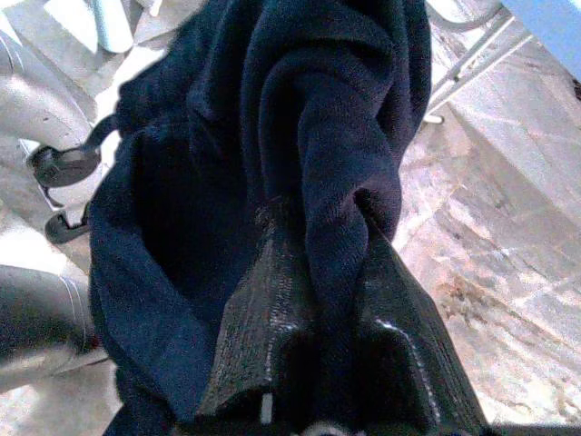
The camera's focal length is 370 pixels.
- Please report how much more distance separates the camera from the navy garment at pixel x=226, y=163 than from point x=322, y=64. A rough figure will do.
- 4 centimeters
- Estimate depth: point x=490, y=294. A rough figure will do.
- 110 centimeters
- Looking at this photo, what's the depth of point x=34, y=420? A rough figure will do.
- 68 centimeters
